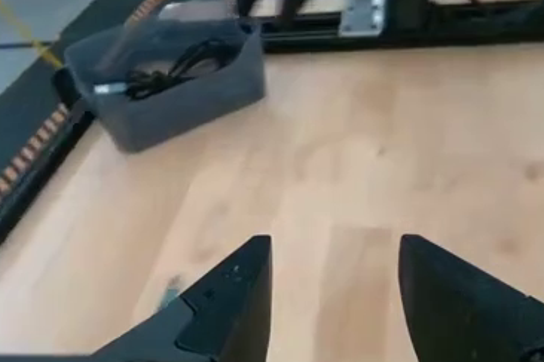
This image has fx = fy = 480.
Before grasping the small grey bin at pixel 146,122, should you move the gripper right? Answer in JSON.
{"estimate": false}
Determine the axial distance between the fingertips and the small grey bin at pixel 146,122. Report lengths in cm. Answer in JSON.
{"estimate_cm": 38.5}
